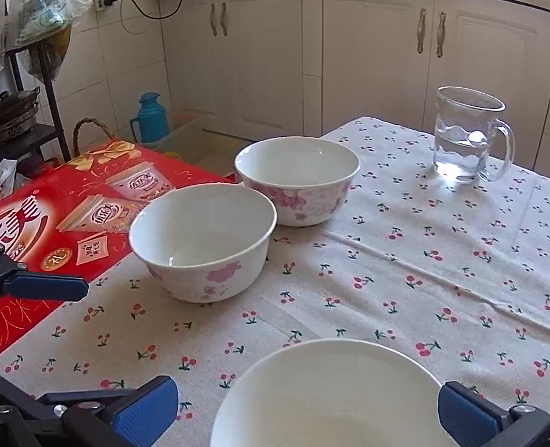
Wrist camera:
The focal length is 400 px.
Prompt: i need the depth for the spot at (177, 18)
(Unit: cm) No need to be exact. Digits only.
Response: 162

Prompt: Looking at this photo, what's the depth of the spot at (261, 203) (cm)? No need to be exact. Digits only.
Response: 32

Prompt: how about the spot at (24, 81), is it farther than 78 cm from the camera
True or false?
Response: True

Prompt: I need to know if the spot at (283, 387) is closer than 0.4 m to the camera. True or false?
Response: True

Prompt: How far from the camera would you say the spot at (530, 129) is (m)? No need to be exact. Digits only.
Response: 0.98

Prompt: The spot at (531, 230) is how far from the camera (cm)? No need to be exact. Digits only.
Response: 36

